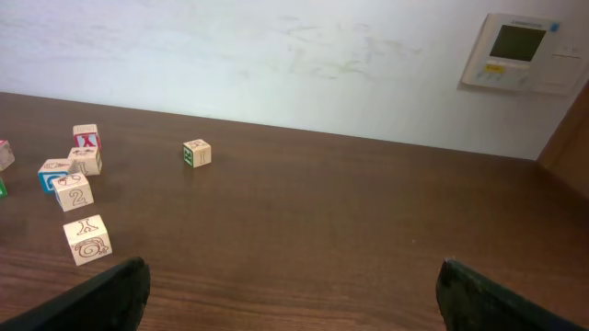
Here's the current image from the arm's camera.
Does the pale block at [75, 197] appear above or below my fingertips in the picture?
In the picture, the pale block at [75, 197] is above the fingertips.
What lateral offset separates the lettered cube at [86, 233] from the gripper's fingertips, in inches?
Looks like 7.5 inches to the left.
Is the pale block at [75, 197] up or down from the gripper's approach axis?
It's down in the gripper's frame.
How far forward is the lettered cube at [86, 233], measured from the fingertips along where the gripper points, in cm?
14.9 centimeters from the fingertips.
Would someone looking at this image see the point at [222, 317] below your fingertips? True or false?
True.
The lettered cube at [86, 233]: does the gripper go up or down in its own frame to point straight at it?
The gripper should go down.
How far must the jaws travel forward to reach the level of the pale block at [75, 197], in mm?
About 216 millimeters.
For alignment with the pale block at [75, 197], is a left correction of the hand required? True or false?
True.
